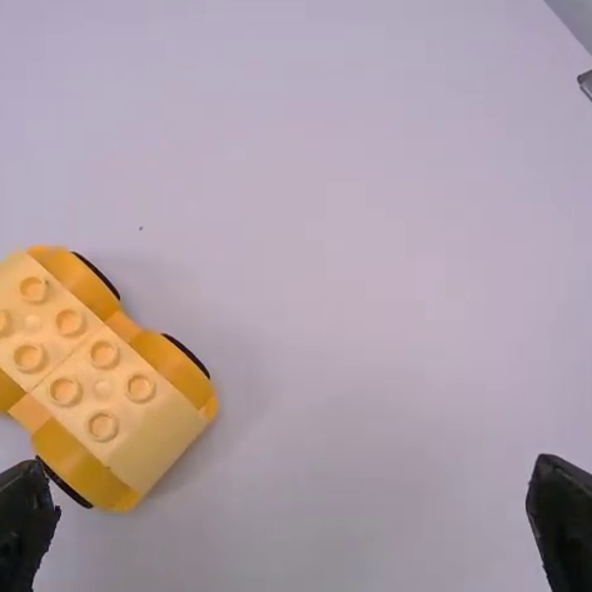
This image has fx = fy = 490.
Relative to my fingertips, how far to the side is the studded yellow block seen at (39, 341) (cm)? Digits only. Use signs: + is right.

-8

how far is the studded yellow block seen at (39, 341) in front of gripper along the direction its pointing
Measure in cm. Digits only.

6

